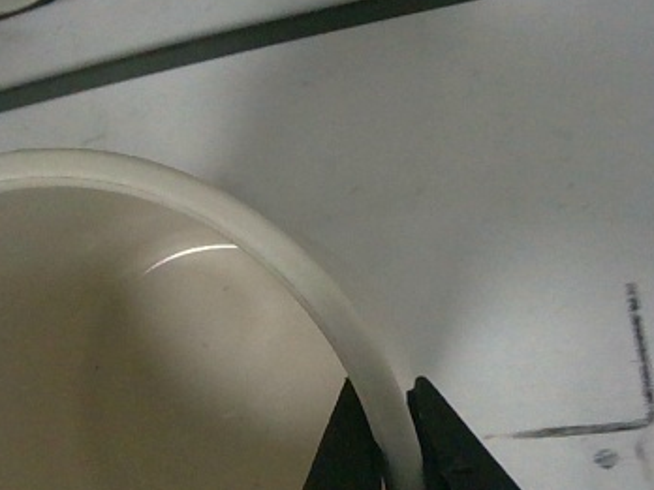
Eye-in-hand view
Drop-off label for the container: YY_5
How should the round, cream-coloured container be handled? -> Grip it gently by the rim
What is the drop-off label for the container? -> The drop-off label for the container is YY_5.
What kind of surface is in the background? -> A plain white or light grey surface
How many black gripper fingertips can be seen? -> Two
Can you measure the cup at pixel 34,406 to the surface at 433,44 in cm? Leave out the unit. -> 14.5
